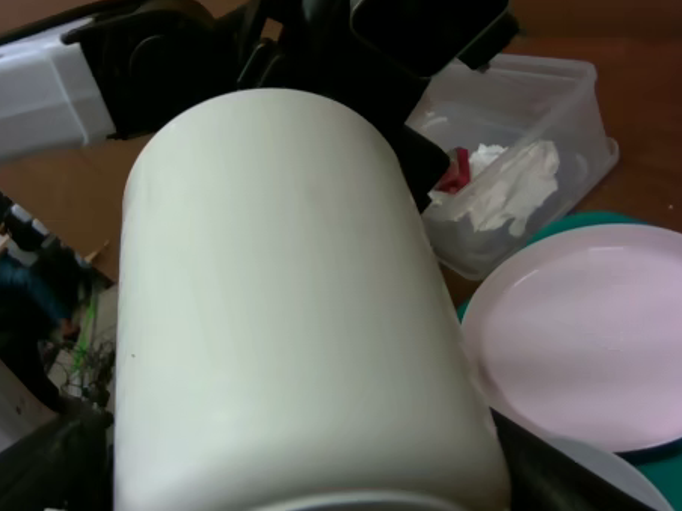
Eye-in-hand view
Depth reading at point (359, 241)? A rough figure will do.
8 centimeters
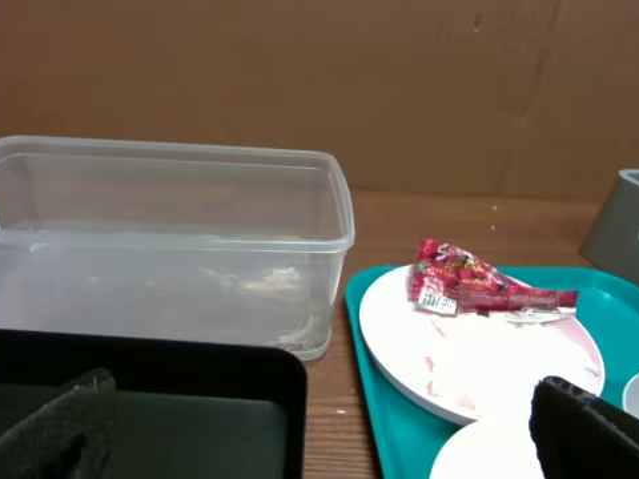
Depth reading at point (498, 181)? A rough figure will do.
63 centimeters
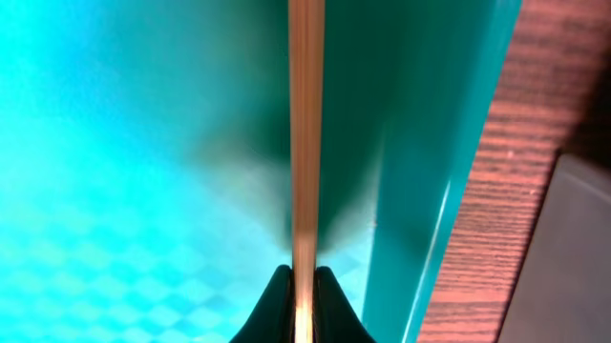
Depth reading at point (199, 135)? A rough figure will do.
8 centimeters
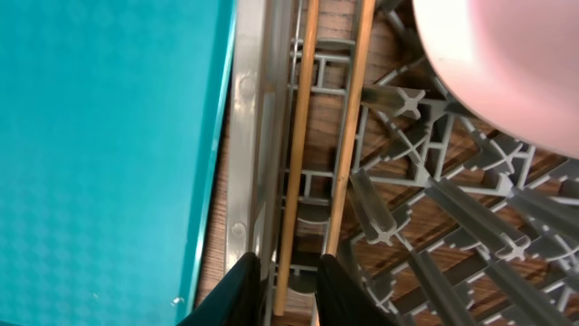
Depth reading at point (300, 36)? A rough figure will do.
17 centimeters
